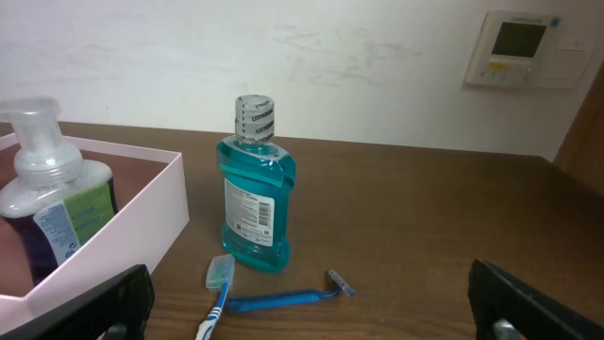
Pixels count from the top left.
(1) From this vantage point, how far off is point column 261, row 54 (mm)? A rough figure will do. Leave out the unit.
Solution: 551
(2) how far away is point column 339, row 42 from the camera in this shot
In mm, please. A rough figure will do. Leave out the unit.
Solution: 544
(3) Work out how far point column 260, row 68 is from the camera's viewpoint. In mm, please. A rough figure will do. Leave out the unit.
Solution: 564
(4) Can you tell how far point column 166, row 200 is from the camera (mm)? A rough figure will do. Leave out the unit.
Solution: 312
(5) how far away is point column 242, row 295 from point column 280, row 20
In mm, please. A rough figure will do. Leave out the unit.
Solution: 442
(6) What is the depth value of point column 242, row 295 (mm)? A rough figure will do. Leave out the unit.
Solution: 290
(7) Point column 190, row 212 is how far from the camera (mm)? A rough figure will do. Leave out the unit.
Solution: 393
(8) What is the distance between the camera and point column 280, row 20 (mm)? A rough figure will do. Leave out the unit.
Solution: 524
